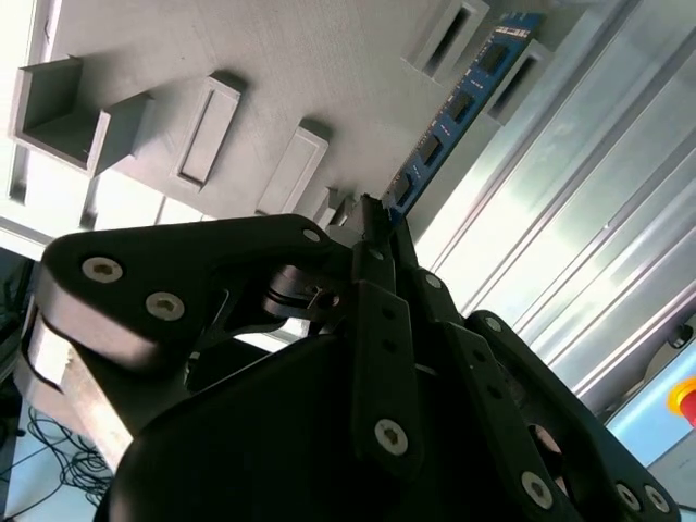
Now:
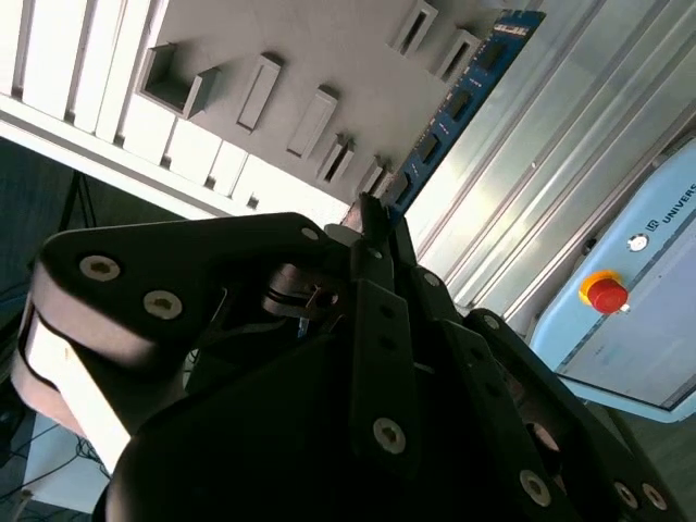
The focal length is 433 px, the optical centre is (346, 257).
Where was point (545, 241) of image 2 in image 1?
[617, 328]
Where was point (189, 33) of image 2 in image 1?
[101, 41]
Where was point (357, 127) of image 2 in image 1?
[357, 178]
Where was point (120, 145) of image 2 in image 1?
[20, 199]
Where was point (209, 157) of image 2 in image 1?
[148, 216]
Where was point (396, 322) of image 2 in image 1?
on the gripper
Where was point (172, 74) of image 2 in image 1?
[80, 103]
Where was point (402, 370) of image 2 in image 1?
on the gripper
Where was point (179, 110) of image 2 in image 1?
[80, 162]
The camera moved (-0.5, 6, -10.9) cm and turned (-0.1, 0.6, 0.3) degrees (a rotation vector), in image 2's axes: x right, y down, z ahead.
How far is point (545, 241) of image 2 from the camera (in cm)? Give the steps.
Same point in image 1: (617, 328)
Lens distortion: small
Corrected for the turn = (617, 328) rotated by (0.1, -0.6, -0.3) degrees = (611, 325)
Disparity in y = 325 - 241 = 84 px
Pixels from centre = 325 - 257 = 68 px
Depth = (focal length * move down - pixels from centre * move ahead) / disparity = (433 * 6 - 68 * (-10.9)) / 84 = (2598 - (-741.2)) / 84 = 3339.2 / 84 = 39.8 cm
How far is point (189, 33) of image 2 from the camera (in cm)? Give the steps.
Same point in image 1: (101, 41)
Lens distortion: small
Corrected for the turn = (101, 41) rotated by (0.1, -0.6, -0.3) degrees = (94, 40)
Disparity in x = 94 - 189 = -95 px
Pixels from centre = 94 - 346 = -252 px
Depth = (focal length * move right - pixels from centre * move ahead) / disparity = (433 * (-0.5) - (-252) * (-10.9)) / (-95) = (-216.5 - 2746.8) / (-95) = -2963.3 / (-95) = 31.2 cm
